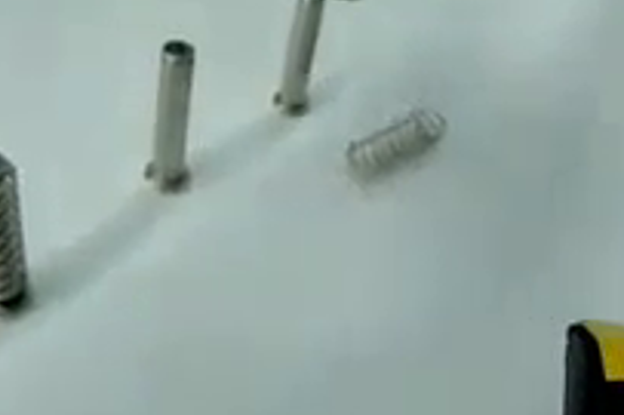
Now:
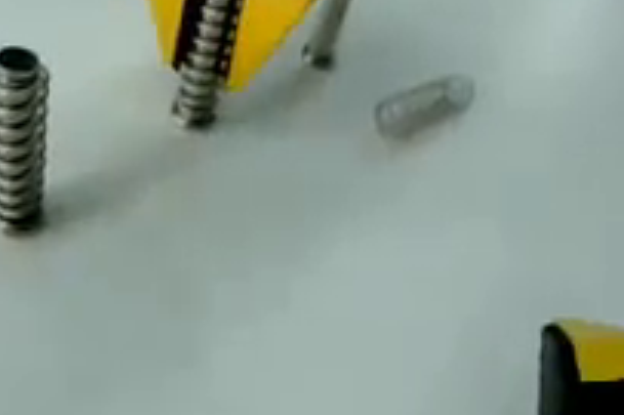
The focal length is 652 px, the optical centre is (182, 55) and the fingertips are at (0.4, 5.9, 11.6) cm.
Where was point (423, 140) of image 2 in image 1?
[400, 177]
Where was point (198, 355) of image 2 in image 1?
out of view
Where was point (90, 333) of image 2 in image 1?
[81, 403]
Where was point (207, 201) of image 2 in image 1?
[190, 261]
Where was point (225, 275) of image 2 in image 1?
[212, 334]
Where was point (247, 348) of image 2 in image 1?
[233, 405]
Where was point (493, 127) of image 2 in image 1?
[472, 155]
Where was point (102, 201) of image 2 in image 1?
[87, 272]
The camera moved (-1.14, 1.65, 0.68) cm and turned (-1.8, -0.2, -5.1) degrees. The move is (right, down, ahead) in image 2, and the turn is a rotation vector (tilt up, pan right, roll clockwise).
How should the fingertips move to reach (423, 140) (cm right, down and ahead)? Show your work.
In image 1: (400, 177)
Lens distortion: too large to triangulate
Depth by eye ≈ 25.4 cm
Right of the camera ≈ 9.9 cm
Down from the camera ≈ 3.5 cm
Offset = (right, down, depth) - fingertips = (9.9, 3.5, 25.4) - (0.4, 5.9, 11.6) = (9.5, -2.4, 13.8) cm
Between the fingers? no
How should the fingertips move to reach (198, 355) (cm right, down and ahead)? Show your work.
In image 1: out of view, so can't triangulate
Depth by eye ≈ 15.9 cm
Right of the camera ≈ 0.4 cm
Down from the camera ≈ 7.9 cm
Offset = (right, down, depth) - fingertips = (0.4, 7.9, 15.9) - (0.4, 5.9, 11.6) = (0.0, 2.0, 4.3) cm
Between the fingers? no
